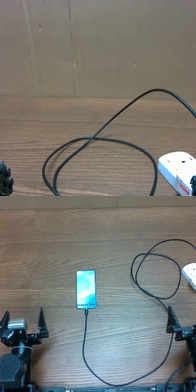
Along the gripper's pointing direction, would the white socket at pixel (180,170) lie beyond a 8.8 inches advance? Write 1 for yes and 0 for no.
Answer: 0
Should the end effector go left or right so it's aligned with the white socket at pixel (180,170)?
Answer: Right.
